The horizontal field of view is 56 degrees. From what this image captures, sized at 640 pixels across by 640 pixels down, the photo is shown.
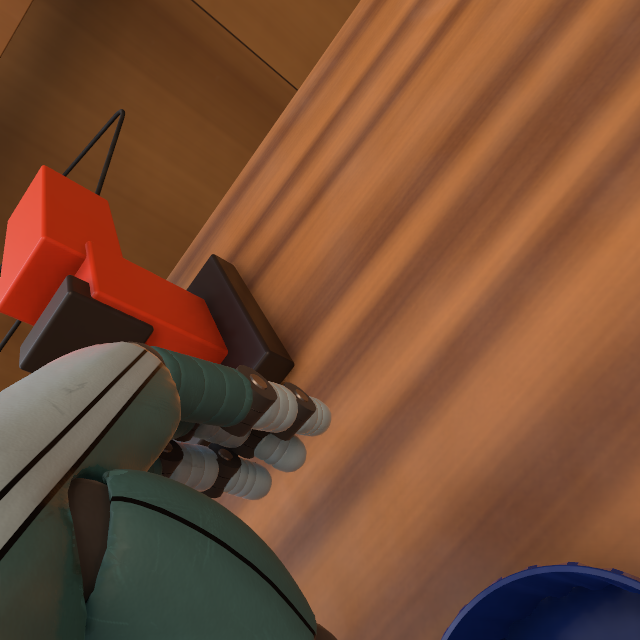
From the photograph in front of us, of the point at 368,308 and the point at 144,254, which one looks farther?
the point at 144,254

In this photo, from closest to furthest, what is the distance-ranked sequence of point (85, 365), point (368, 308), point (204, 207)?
point (85, 365) < point (368, 308) < point (204, 207)

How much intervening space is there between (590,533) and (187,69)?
3.645 feet

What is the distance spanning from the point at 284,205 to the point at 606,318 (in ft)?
0.73

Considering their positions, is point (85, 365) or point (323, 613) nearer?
point (85, 365)

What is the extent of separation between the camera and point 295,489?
0.819 feet

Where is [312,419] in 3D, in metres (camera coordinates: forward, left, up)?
(0.174, 0.002, -0.029)

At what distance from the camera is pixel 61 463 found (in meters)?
0.08

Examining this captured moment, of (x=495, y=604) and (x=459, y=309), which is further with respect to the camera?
(x=459, y=309)

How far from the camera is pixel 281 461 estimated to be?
182mm

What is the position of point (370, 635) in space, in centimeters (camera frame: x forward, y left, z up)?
(19.4, -1.6, -10.2)

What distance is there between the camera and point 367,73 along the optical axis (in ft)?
1.16

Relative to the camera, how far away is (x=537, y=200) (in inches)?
8.62

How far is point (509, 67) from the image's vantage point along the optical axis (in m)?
0.26

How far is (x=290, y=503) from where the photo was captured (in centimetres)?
24.8

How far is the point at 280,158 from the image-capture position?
39.3 cm

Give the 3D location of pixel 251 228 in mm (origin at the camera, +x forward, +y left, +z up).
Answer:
(382, 44, 58)

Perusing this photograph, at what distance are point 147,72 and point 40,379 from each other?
43.59 inches

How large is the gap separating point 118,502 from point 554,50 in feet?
0.81

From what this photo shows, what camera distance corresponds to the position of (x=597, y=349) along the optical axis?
178 millimetres

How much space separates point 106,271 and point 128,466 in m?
0.21

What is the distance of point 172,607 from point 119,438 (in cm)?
2.8

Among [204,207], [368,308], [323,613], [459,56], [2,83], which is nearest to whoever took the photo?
[323,613]
